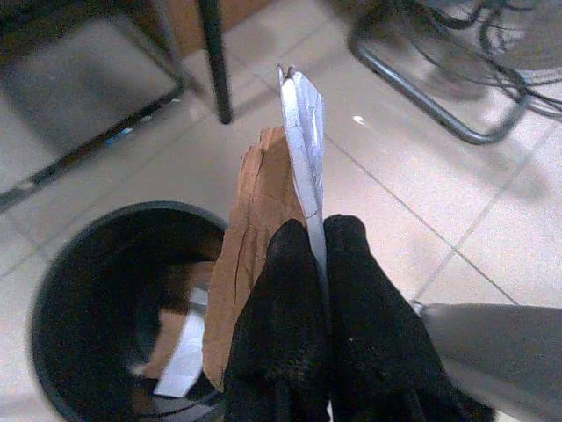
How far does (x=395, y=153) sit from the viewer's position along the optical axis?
30.55 inches

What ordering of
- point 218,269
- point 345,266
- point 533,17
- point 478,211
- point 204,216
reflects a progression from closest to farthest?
point 345,266 → point 218,269 → point 204,216 → point 533,17 → point 478,211

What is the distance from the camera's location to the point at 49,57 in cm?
79.4

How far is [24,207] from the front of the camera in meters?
0.667

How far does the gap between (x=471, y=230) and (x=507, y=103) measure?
1.113 feet

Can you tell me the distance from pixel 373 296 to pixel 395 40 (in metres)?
0.935

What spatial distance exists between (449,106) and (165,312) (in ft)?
2.431

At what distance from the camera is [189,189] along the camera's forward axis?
0.707 metres

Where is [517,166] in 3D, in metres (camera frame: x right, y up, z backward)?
(0.527, 0.100, -0.801)

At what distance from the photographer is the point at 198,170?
2.360 ft

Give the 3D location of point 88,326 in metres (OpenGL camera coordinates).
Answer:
(-0.255, -0.151, -0.467)

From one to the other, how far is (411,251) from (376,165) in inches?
7.60

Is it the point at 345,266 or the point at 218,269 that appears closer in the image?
the point at 345,266

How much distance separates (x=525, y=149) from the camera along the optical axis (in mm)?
815

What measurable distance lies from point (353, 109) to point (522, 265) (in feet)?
1.580

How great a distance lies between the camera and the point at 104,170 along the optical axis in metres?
0.704

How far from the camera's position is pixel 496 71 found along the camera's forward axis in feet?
2.677

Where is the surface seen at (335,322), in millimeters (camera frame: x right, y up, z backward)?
(9, -20, -65)

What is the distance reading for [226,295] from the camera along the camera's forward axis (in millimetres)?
126

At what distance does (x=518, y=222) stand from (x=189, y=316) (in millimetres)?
698

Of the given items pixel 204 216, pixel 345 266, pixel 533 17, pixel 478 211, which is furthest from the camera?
pixel 478 211

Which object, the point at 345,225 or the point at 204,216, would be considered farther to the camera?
the point at 204,216

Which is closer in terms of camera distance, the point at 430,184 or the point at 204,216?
the point at 204,216
